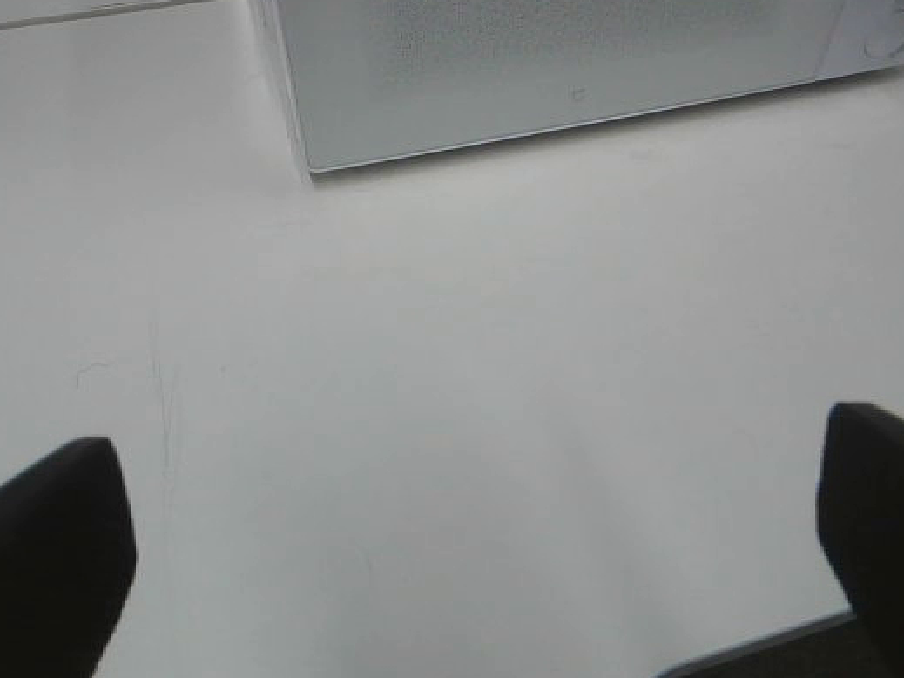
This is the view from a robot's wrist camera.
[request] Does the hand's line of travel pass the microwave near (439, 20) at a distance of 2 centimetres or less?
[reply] No
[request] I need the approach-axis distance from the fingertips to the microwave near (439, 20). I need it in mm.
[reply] About 379 millimetres
